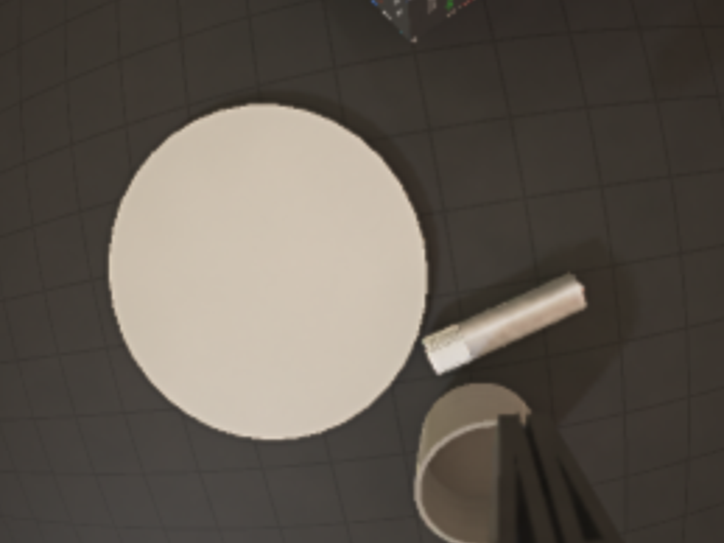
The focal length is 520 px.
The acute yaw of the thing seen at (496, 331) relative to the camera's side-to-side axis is 25 degrees.
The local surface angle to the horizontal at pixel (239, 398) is 0 degrees.
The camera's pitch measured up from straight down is 9 degrees.
